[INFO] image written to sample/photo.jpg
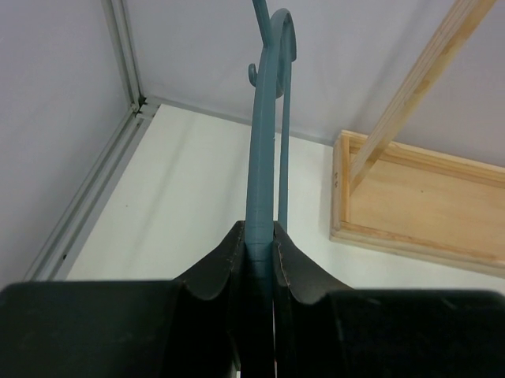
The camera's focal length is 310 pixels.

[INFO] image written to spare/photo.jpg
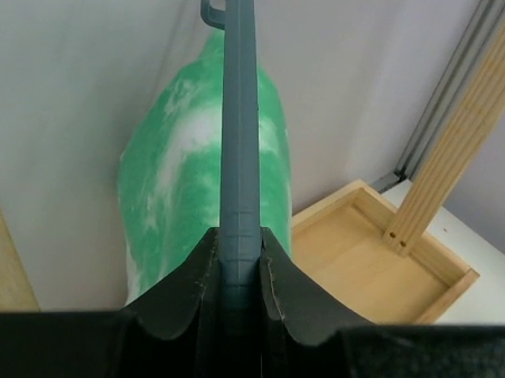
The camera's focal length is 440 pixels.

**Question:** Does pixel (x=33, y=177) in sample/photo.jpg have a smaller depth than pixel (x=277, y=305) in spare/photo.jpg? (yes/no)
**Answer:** No.

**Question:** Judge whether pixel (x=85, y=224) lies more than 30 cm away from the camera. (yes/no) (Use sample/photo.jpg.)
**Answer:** Yes.

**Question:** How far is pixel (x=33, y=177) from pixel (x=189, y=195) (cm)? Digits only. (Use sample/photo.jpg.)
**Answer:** 24.0

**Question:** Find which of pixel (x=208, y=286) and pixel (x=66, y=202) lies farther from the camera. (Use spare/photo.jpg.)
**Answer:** pixel (x=66, y=202)

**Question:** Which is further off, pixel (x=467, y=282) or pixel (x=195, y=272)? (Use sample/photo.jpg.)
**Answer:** pixel (x=467, y=282)

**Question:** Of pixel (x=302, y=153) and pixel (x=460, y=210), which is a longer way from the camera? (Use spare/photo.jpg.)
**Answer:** pixel (x=460, y=210)

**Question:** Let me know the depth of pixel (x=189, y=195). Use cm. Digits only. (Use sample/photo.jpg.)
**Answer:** 56.8

